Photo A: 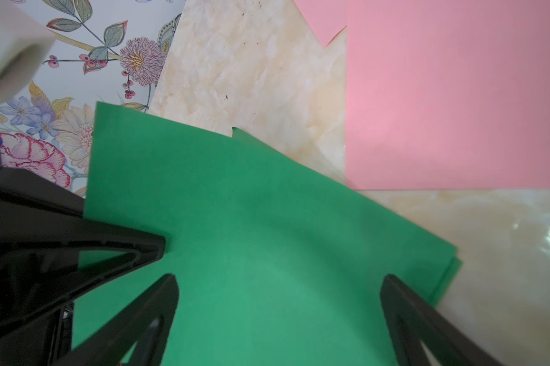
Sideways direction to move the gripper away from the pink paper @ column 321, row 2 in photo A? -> left
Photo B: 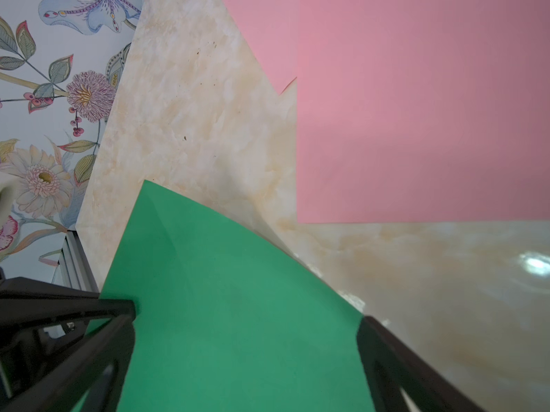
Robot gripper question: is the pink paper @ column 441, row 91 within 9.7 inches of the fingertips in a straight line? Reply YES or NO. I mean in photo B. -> YES
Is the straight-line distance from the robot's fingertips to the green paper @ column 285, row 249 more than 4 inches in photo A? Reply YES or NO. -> NO
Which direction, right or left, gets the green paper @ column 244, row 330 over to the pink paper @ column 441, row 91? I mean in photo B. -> right
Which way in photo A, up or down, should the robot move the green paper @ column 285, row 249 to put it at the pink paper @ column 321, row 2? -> up
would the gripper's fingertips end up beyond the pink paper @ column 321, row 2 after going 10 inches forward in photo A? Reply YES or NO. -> YES
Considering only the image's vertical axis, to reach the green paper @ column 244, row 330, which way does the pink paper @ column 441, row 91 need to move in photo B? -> down
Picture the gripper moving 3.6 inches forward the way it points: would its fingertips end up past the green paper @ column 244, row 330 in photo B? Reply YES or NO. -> YES
